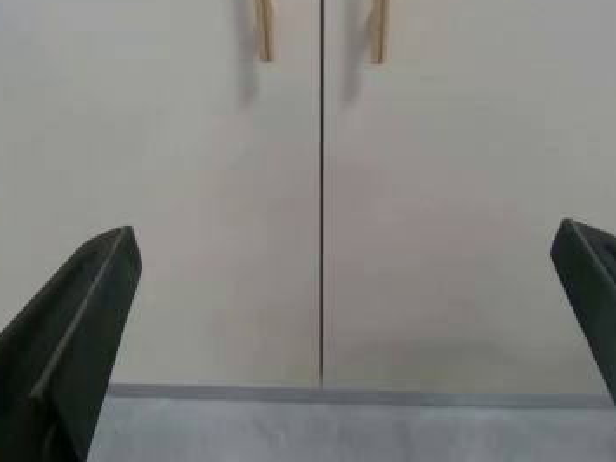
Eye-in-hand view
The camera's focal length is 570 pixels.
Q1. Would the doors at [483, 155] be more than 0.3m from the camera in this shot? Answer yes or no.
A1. yes

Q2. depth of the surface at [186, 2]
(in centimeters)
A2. 38.3cm

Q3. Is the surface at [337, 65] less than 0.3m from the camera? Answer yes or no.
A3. no

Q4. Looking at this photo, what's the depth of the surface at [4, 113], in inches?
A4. 17.7in

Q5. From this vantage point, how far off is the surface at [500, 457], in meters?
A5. 0.692m

